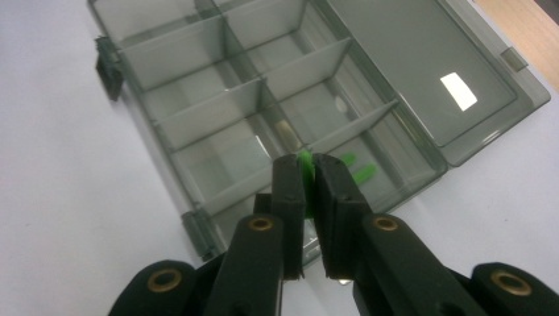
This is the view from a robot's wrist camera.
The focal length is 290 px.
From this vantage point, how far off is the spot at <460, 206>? 0.195 m or so.
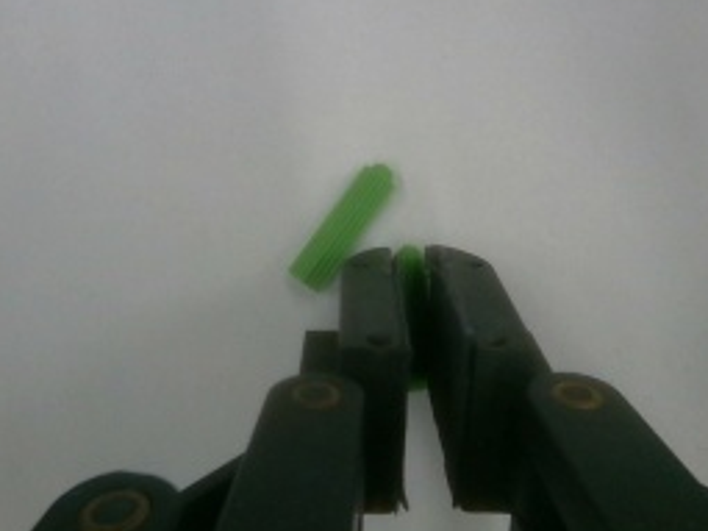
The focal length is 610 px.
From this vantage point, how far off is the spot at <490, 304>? 0.078 m or so.
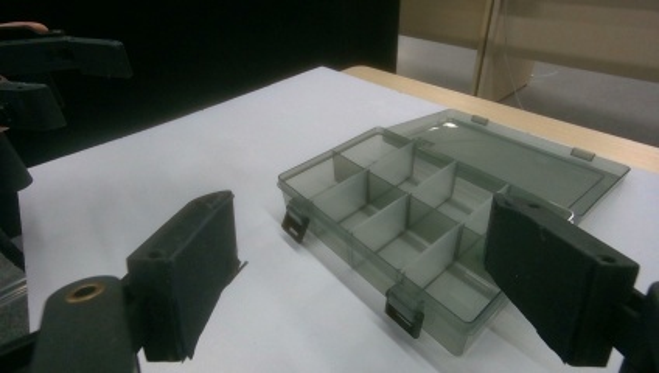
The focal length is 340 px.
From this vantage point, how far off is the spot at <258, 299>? 0.251 m or so.
